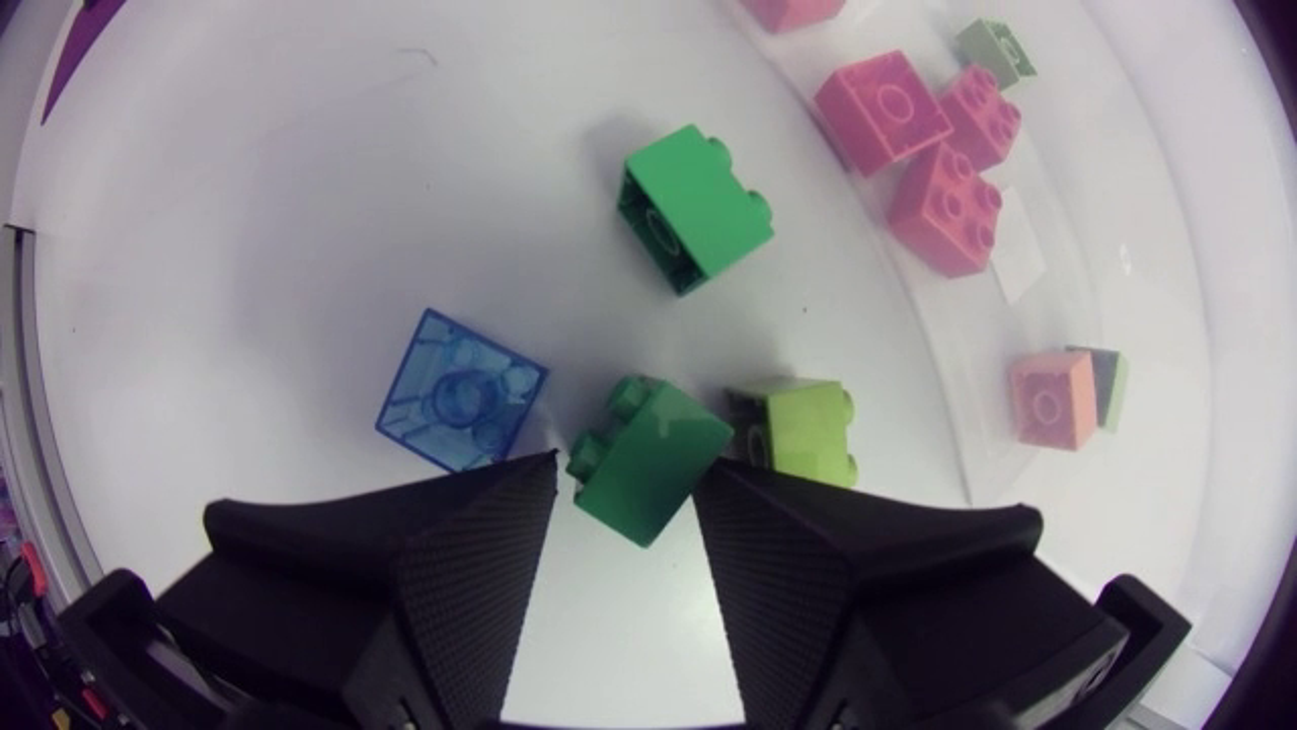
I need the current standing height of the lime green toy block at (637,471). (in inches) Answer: 0.6 inches
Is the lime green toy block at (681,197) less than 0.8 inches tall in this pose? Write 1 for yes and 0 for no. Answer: 0
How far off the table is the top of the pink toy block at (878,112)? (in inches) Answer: 0.9 inches
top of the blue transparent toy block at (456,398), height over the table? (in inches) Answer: 0.8 inches
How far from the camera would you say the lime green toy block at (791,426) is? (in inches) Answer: 3.7 inches
